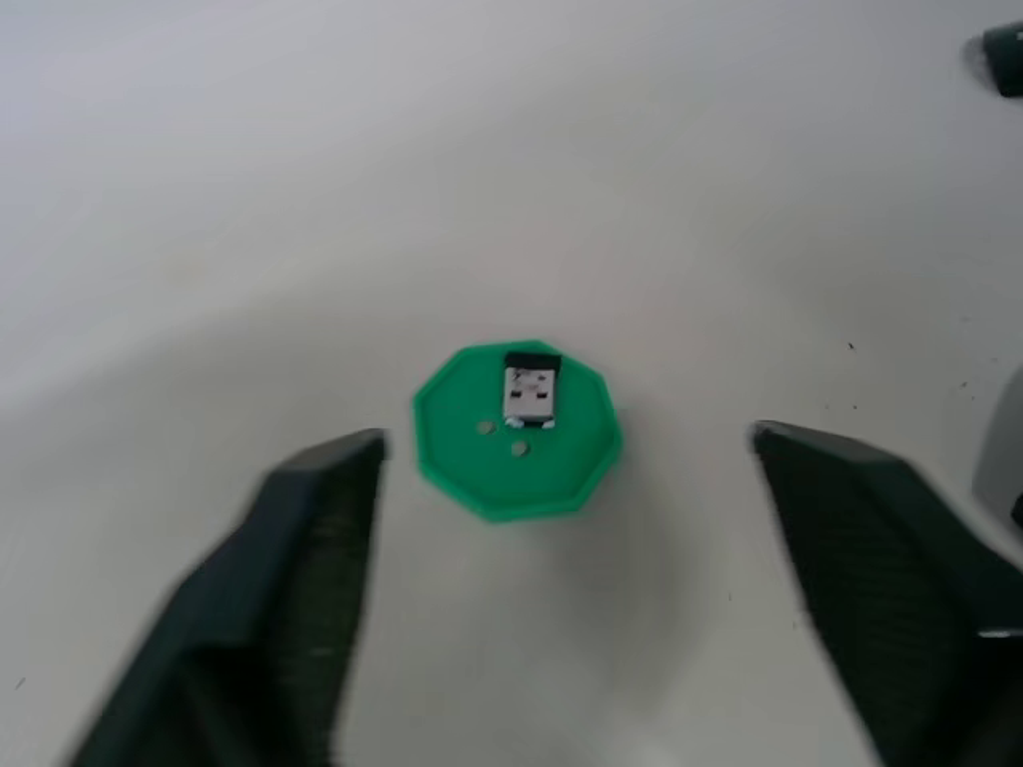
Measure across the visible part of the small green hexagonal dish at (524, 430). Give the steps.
Physical size: about 4.7 cm
Edges: (418, 440), (617, 422)
Size in the image = sqrt((617 - 418)^2 + (440 - 422)^2) = 200 px
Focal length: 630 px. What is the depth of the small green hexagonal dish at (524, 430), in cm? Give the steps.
Depth = focal length * physical size / size in the image = 630 * 4.7 / 200 = 14.8 cm
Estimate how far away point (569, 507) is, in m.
0.138
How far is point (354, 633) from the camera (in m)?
0.082
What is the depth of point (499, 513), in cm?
13.5
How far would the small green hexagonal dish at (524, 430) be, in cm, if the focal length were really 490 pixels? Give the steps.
Depth = focal length * physical size / size in the image = 490 * 4.7 / 200 = 11.5 cm
